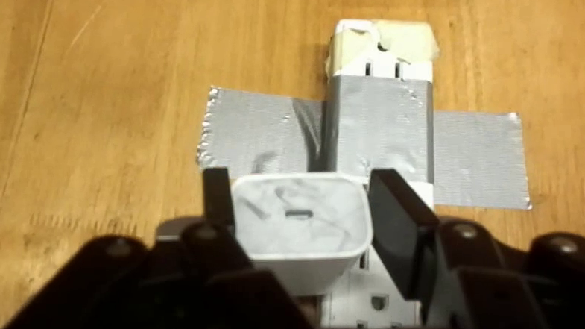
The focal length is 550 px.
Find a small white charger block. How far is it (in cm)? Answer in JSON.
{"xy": [304, 221], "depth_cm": 16.0}
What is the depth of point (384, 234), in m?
0.157
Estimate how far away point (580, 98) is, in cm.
26.1
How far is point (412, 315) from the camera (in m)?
0.208
